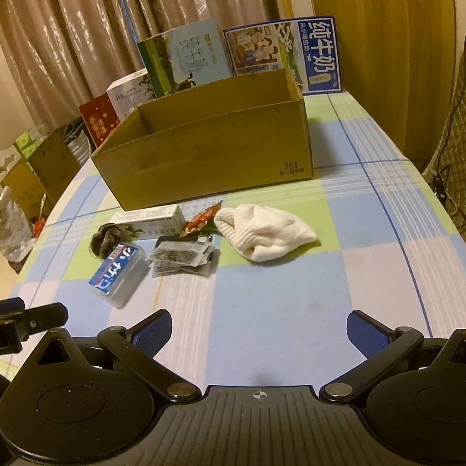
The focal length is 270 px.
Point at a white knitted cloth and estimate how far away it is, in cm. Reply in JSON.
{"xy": [263, 233], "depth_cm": 29.2}
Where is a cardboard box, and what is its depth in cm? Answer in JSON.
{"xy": [233, 133], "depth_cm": 33.7}
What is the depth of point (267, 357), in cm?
24.1
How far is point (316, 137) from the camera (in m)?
0.48
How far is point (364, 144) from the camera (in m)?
0.44
